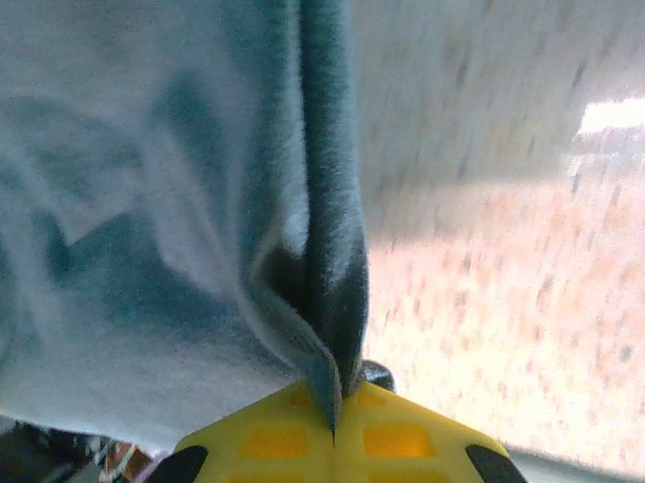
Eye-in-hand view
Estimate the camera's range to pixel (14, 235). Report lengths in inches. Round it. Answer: 7 inches
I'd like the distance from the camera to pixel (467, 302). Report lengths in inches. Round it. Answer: 5 inches
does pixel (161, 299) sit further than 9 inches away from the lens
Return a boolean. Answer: False
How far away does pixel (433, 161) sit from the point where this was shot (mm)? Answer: 104 millimeters
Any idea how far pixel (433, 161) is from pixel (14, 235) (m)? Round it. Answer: 0.17 meters
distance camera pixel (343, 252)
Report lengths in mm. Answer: 106 millimeters
